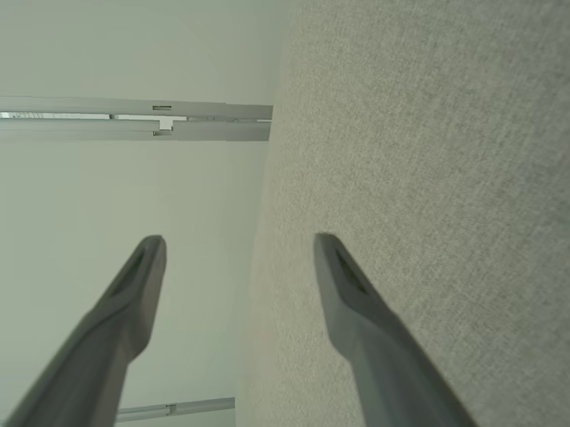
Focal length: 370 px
In the real scene, the spot at (458, 250) and the spot at (329, 370) are separated by 0.134 m, point to point.
In the real scene, the spot at (418, 322) and the spot at (400, 36) are separated by 0.135 m, point to point.
In the real scene, the spot at (305, 298) and the spot at (507, 387) are separated by 0.167 m, point to point.
